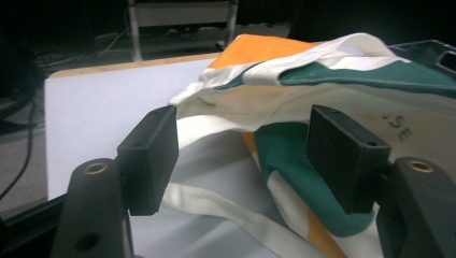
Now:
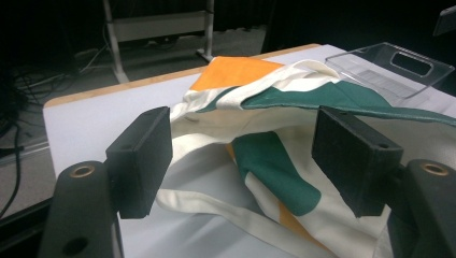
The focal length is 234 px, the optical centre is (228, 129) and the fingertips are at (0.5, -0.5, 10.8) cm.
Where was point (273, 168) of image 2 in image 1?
[307, 169]
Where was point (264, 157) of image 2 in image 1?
[295, 154]
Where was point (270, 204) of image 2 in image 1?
[297, 215]
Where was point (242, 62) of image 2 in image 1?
[273, 41]
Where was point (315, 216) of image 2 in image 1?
[363, 241]
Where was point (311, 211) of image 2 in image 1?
[358, 233]
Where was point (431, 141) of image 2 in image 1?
out of view
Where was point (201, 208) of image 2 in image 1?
[209, 209]
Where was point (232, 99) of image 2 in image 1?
[267, 70]
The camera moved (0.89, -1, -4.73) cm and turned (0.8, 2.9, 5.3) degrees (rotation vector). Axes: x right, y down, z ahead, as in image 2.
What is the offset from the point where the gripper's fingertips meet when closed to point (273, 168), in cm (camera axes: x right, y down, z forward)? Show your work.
Same point in image 1: (307, 169)
Lens distortion: small
With the camera's turn undone = (307, 169) rotated by (-0.8, -2.9, -5.3) degrees = (298, 165)
Disparity in x = 298 − 273 = 25 px
Pixels from centre = 298 − 228 = 70 px
Depth = (focal length × move right − pixels from centre × move ahead) / disparity = (234 × 0.89 − 70 × (-4.73)) / 25 = (208.26 − (-331.1)) / 25 = 539.36 / 25 = 21.6 cm
Right of the camera = (x − centre x) × depth / focal length = (273 − 228) × 21.6 / 234 = 4.2 cm
Down from the camera = (y − centre y) × depth / focal length = (168 − 129) × 21.6 / 234 = 3.6 cm
Offset = (right, down, depth) − fingertips = (4.2, 3.6, 21.6) − (0.5, -0.5, 10.8) = (3.7, 4.1, 10.8) cm
Between the fingers? no
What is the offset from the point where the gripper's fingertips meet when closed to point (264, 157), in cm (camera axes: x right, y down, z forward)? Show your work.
Same point in image 1: (295, 154)
Lens distortion: small
With the camera's turn undone = (295, 154) rotated by (-0.8, -2.9, -5.3) degrees = (285, 151)
Disparity in x = 285 − 264 = 21 px
Pixels from centre = 285 − 228 = 57 px
Depth = (focal length × move right − pixels from centre × move ahead) / disparity = (234 × 0.89 − 57 × (-4.73)) / 21 = (208.26 − (-269.61)) / 21 = 477.87 / 21 = 22.8 cm
Right of the camera = (x − centre x) × depth / focal length = (264 − 228) × 22.8 / 234 = 3.5 cm
Down from the camera = (y − centre y) × depth / focal length = (157 − 129) × 22.8 / 234 = 2.7 cm
Offset = (right, down, depth) − fingertips = (3.5, 2.7, 22.8) − (0.5, -0.5, 10.8) = (3.0, 3.2, 12.0) cm
Between the fingers? no
